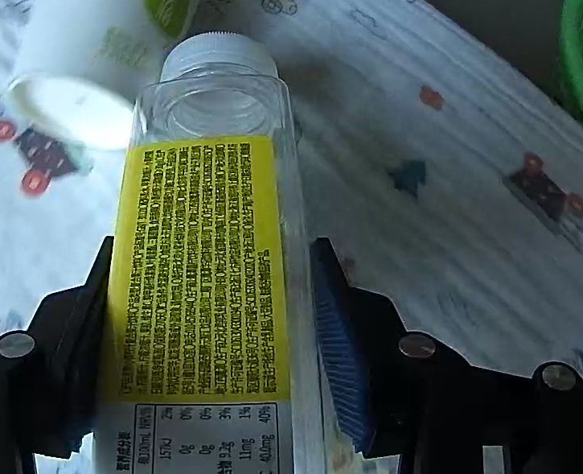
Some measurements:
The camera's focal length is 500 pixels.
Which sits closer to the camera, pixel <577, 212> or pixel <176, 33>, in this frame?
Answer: pixel <176, 33>
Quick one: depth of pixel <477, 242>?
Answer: approximately 190 mm
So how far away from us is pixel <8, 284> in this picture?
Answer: approximately 155 mm
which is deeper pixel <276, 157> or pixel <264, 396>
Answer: pixel <276, 157>
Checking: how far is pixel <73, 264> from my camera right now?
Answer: approximately 162 mm
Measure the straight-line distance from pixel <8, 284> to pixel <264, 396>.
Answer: approximately 117 mm
